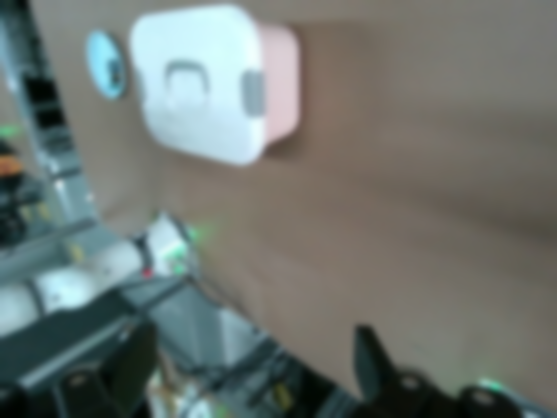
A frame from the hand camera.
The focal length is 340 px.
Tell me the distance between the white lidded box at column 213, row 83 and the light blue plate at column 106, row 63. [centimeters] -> Around 66.5 centimetres, point to point.
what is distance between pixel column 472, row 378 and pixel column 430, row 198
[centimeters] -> Best guess: 35.3 centimetres.
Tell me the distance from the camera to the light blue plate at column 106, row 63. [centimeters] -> 100.4 centimetres.
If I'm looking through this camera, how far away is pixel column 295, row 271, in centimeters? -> Around 81.9 centimetres.
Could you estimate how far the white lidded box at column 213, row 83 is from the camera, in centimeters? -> 54.2 centimetres from the camera.
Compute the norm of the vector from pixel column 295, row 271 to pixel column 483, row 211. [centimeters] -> Just about 44.2 centimetres.
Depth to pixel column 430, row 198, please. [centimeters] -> Roughly 54.3 centimetres.
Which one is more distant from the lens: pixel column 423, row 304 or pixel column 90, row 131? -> The farther one is pixel column 90, row 131.
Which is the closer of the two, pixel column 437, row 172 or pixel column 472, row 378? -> Closer: pixel column 437, row 172
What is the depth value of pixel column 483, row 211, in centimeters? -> Roughly 49.9 centimetres from the viewpoint.
